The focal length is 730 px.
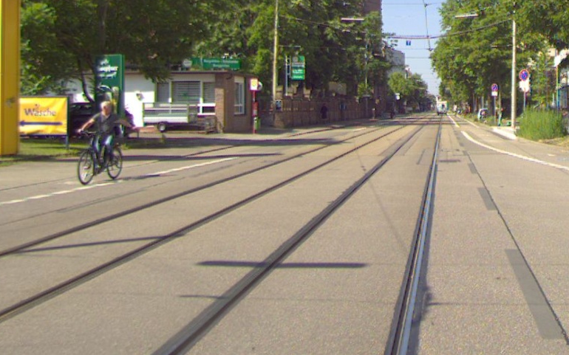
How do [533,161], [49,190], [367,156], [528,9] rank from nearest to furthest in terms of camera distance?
[49,190], [533,161], [367,156], [528,9]

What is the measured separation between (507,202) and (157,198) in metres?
5.13

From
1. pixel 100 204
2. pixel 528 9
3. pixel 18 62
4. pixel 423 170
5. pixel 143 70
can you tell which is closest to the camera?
pixel 100 204

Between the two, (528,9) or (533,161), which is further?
(528,9)

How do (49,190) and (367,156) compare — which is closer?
(49,190)

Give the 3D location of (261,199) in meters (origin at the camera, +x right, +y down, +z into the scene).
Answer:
(-0.28, 0.30, 10.88)

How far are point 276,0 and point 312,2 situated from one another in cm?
1106

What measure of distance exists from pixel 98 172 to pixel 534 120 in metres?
21.5

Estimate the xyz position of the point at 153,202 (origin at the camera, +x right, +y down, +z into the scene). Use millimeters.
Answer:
(-1775, 306, 10982)

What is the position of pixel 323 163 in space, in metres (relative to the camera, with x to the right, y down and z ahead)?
(0.88, -0.29, 16.38)

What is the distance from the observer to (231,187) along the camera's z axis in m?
11.9

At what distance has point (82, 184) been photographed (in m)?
13.7

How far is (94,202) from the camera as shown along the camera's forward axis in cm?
1116

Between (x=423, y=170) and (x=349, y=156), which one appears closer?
(x=423, y=170)

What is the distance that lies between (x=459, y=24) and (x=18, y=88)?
4475 cm

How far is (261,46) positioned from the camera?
5565cm

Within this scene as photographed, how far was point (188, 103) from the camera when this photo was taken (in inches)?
1650

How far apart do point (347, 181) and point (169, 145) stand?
13.3 metres

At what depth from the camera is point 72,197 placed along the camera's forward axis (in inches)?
467

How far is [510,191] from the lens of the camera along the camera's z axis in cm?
1058

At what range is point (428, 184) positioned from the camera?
472 inches

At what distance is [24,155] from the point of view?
2130cm

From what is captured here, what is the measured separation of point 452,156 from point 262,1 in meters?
40.8
